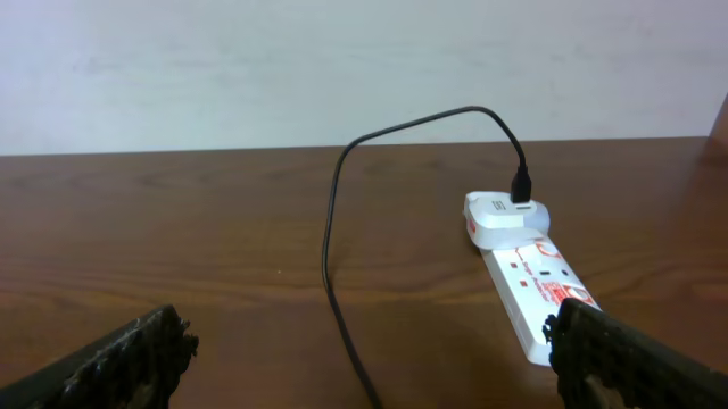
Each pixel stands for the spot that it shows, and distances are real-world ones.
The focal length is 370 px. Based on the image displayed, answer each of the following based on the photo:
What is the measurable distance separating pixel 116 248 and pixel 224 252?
5.09 inches

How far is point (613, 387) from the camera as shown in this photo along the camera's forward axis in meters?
0.08

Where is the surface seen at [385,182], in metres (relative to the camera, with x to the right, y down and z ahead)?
(0.033, -0.027, 0.500)

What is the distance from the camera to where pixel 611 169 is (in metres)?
0.50

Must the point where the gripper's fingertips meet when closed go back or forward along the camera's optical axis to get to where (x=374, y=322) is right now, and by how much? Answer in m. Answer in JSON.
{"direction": "forward", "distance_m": 0.207}

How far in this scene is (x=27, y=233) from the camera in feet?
1.45

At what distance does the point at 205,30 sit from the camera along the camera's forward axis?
0.52 meters

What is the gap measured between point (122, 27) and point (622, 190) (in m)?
0.71

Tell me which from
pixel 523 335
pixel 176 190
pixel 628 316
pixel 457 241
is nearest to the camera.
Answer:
pixel 523 335

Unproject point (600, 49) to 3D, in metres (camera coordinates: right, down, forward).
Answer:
(0.350, -0.224, 0.534)

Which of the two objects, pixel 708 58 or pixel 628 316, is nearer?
pixel 628 316

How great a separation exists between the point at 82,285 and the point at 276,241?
0.19m

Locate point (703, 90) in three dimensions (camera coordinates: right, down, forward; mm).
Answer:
(527, -173, 562)

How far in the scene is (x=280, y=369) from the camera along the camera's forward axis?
10.58 inches

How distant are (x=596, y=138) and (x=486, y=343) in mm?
486

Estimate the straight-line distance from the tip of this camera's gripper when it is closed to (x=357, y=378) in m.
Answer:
0.19

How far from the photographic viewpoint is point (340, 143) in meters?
0.61

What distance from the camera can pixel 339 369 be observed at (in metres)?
0.27

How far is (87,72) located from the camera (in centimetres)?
55.5

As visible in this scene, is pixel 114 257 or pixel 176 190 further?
pixel 176 190

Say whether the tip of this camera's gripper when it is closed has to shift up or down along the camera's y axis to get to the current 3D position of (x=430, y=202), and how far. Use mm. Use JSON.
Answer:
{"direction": "up", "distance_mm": 35}

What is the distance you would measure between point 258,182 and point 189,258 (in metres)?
0.17

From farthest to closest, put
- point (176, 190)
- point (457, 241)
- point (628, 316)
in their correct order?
point (176, 190) > point (457, 241) > point (628, 316)

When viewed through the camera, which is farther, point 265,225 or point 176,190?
point 176,190

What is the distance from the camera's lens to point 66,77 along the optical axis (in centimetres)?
56.0

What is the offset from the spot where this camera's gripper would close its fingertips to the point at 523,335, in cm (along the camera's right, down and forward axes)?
(12.1, 6.4, 17.7)

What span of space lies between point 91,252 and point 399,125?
0.45 metres
